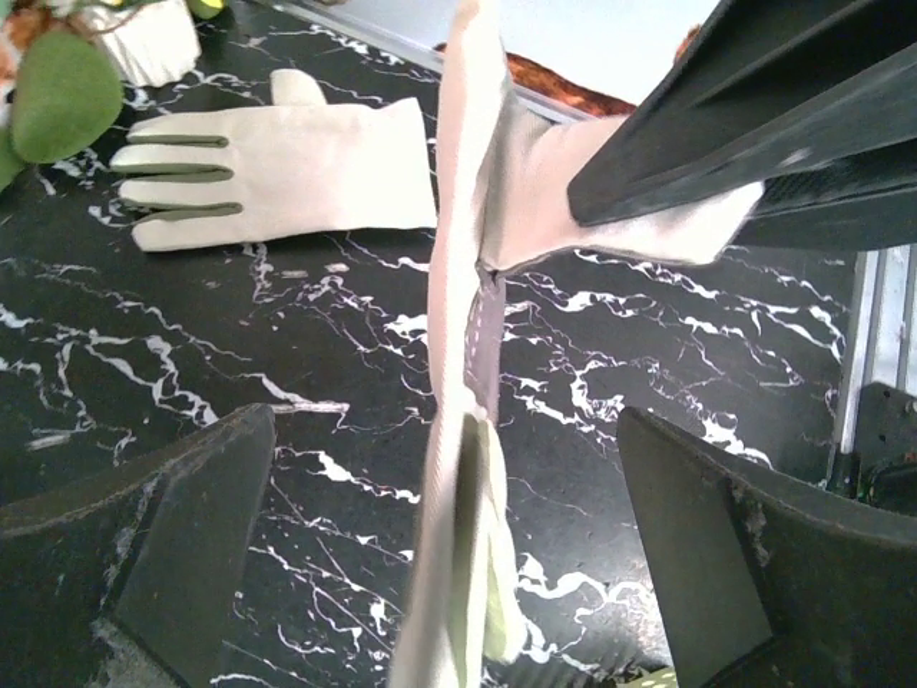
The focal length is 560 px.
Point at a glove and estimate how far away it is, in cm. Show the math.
Location: (297, 165)
Edge pixels: (117, 170), (425, 142)
Span in pixels = sqrt((425 - 117)**2 + (170 - 142)**2) = 309 px
Real span ~ 25.5 cm
Depth = focal length * real span / span in pixels = 560 * 25.5 / 309 = 46.2 cm
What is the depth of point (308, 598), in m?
0.370
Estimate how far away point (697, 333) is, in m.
0.476
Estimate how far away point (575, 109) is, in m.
0.588
